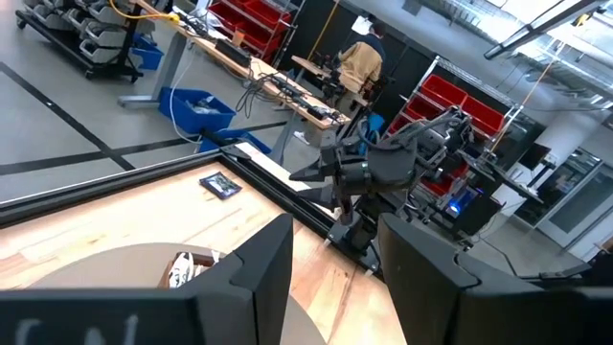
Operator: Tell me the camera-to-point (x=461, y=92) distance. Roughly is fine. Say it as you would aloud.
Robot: Three hundred sixty-eight centimetres.
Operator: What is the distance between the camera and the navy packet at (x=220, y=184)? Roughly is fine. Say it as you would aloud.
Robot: Sixty-three centimetres.
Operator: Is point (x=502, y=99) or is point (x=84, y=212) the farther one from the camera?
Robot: Point (x=502, y=99).
